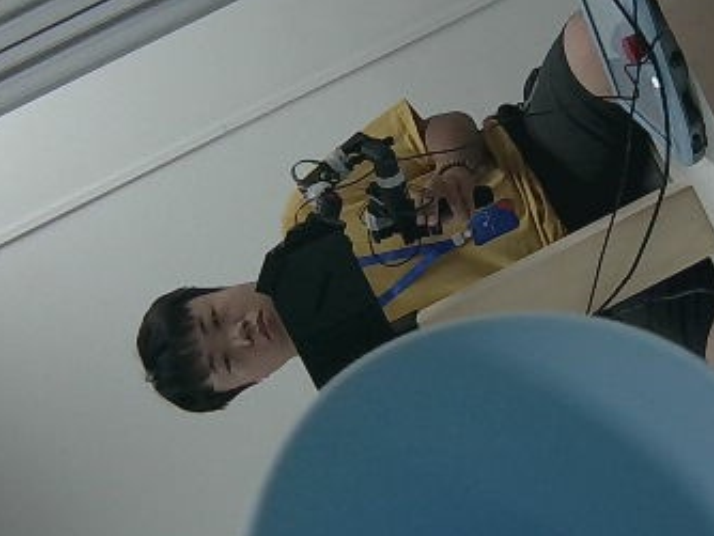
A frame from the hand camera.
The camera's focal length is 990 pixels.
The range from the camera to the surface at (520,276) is 125 centimeters.
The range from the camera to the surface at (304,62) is 246 centimeters.
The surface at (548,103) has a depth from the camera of 147 centimeters.
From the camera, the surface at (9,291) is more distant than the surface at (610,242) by 132 centimeters.
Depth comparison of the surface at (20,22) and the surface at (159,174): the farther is the surface at (159,174).
